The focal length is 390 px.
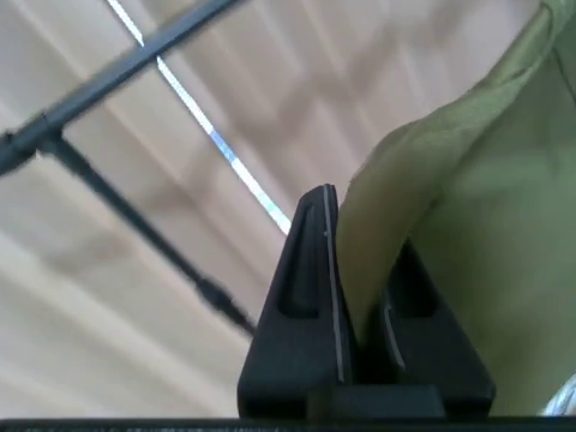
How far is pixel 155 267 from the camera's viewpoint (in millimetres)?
749

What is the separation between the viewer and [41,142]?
1.277 ft

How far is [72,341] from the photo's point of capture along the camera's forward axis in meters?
0.782

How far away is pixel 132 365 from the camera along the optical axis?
0.847 m

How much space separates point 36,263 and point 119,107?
31.2 cm

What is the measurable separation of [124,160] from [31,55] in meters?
0.182

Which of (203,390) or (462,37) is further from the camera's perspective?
(203,390)

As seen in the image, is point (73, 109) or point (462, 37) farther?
point (462, 37)

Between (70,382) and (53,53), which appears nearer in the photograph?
(53,53)

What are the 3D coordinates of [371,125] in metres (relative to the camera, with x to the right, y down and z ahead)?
(0.160, -0.172, 0.727)

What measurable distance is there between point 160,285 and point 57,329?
0.678 ft

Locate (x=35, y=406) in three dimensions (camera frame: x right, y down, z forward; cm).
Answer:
(-53.1, 40.2, 84.8)

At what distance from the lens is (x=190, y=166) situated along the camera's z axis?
67.6 centimetres

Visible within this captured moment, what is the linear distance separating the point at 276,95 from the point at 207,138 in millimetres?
137

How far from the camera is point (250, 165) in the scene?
0.704 m

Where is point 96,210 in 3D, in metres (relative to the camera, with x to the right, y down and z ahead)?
(-0.319, -0.009, 0.672)

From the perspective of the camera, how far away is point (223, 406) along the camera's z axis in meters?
1.004

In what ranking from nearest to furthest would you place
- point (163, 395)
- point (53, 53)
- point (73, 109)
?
point (73, 109), point (53, 53), point (163, 395)

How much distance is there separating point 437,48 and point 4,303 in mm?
889

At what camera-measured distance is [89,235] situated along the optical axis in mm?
681

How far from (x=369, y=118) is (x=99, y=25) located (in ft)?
1.478

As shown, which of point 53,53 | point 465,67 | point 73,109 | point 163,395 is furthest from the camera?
point 163,395

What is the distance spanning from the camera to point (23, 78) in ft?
1.849
